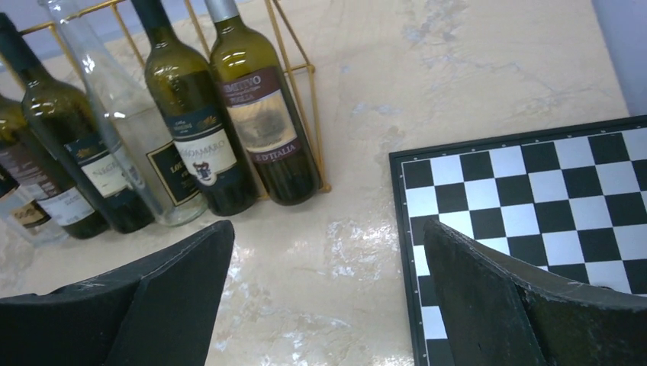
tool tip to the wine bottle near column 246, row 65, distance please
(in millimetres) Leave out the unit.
254
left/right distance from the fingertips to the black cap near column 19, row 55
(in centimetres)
left by 34.8
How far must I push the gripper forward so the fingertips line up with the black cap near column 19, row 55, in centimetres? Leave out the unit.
28.1
